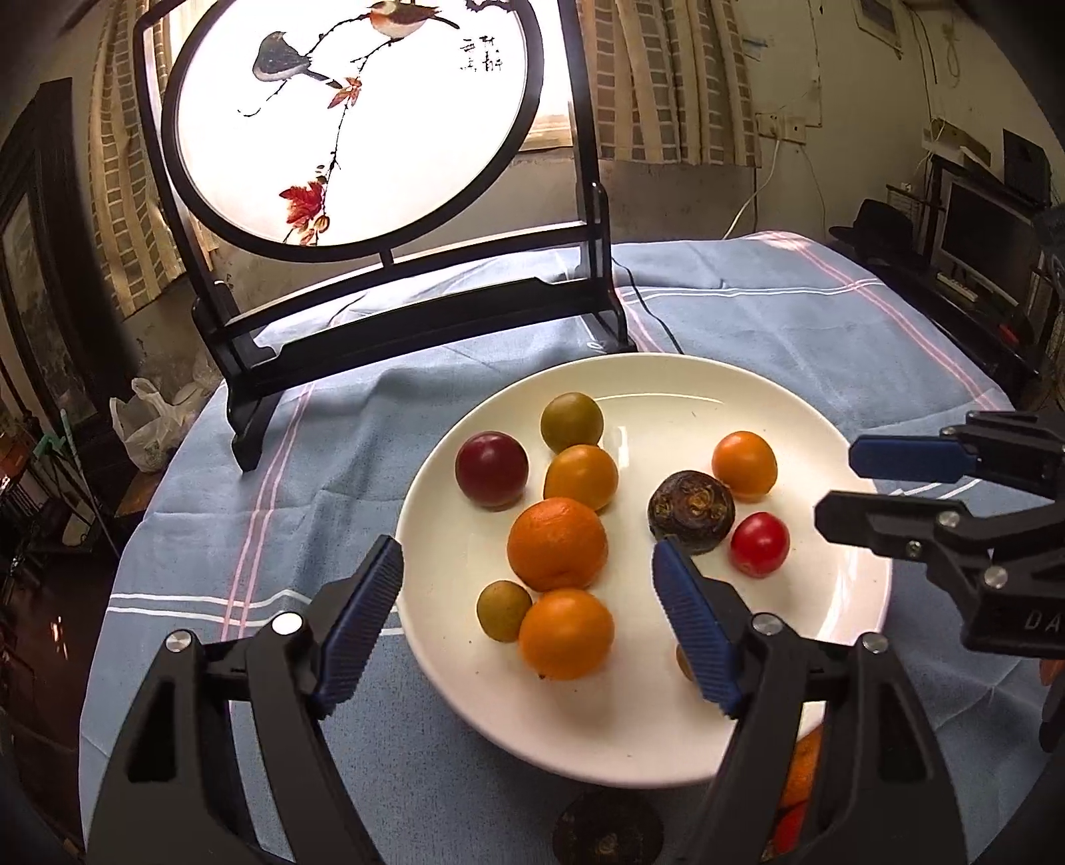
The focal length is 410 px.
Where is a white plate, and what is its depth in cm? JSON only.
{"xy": [630, 725], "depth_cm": 13.2}
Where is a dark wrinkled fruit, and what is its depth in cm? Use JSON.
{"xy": [693, 506], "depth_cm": 18.3}
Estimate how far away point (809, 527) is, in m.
0.181
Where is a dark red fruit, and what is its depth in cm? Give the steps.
Pixel: (490, 464)
Edges: (491, 431), (491, 507)
Size in the image = 507 - 431 = 76 px
Physical size ≈ 4.1 cm
Depth = focal length × physical size / size in the image = 410 × 4.1 / 76 = 22.1 cm
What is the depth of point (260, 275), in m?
0.882
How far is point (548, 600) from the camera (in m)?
0.149
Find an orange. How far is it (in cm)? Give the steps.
Pixel: (556, 545)
Edges: (507, 548), (607, 539)
Size in the image = √((607 - 507)² + (548 - 539)²) = 100 px
Physical size ≈ 4.3 cm
Depth = focal length × physical size / size in the image = 410 × 4.3 / 100 = 17.6 cm
